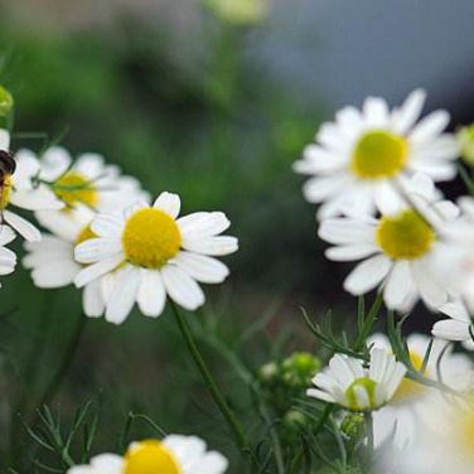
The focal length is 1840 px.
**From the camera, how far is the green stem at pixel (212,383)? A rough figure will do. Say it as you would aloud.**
two hundred thirty-six millimetres

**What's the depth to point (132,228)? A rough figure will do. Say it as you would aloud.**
two hundred thirty-nine millimetres

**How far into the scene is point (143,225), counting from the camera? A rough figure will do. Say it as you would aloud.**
two hundred thirty-nine millimetres

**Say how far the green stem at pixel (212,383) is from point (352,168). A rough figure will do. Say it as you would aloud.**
seventy-four millimetres

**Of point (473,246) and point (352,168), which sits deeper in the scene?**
point (352,168)

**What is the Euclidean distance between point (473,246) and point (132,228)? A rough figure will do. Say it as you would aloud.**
fifty-one millimetres

